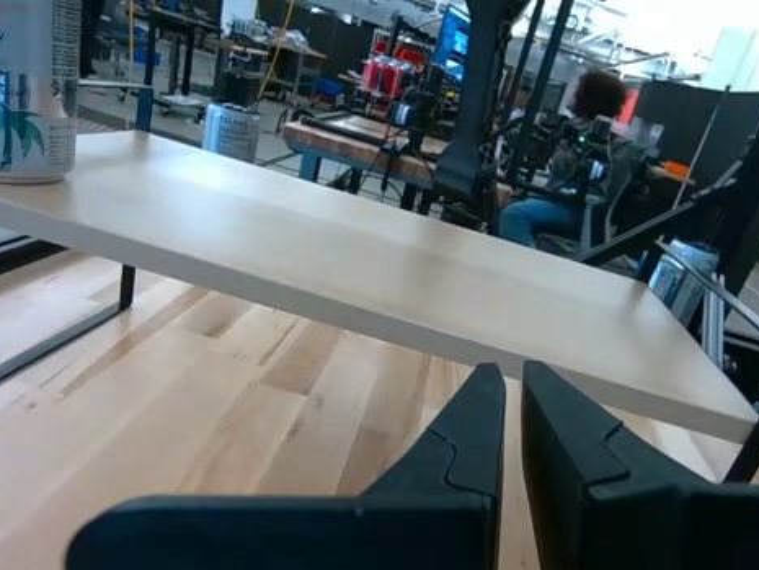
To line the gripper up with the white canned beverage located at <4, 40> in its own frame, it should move 19 cm left and 8 cm up.
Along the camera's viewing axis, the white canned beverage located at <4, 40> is 21 cm out.
